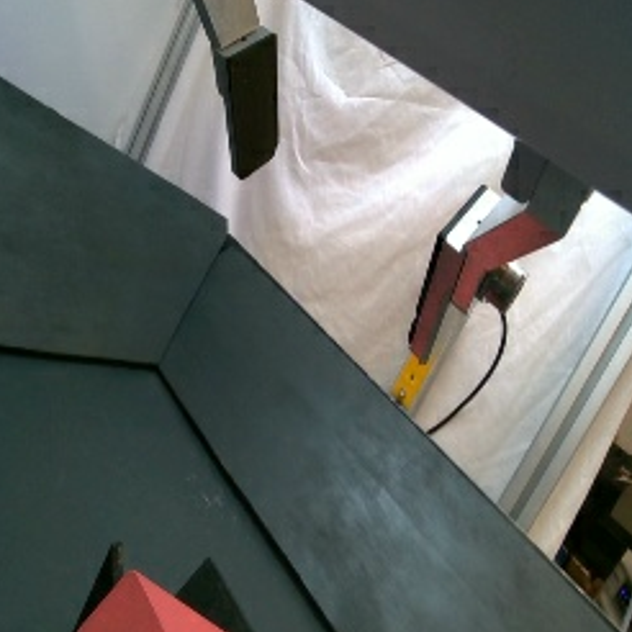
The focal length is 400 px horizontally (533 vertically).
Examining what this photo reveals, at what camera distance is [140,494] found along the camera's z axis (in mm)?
362

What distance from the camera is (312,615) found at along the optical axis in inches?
15.31

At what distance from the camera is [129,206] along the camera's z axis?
51.4 cm

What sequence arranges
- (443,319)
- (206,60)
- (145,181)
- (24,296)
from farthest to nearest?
1. (206,60)
2. (145,181)
3. (24,296)
4. (443,319)

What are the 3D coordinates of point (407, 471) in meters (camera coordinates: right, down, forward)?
(0.105, 0.135, 0.468)

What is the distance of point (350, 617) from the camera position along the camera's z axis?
0.384 meters

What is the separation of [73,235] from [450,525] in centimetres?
48.4

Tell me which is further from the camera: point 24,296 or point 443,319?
point 24,296

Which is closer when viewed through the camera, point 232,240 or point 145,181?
point 145,181

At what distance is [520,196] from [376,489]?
39.4 cm

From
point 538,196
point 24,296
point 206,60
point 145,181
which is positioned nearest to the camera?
point 538,196

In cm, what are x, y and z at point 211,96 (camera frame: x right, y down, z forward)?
(-23.1, -36.5, 88.2)

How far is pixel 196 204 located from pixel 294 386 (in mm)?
277

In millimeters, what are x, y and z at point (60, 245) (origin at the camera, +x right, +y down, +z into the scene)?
(-280, -58, 430)

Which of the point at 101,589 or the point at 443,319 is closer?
the point at 443,319

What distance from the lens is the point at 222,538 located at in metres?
0.388

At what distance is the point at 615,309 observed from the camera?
0.477 meters

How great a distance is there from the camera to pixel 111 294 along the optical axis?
1.574ft

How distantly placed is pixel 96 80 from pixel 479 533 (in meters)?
0.989

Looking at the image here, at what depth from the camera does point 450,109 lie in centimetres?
66.8

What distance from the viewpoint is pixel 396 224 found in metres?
0.673

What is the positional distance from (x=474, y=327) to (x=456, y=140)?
238mm

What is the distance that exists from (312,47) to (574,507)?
2.379ft
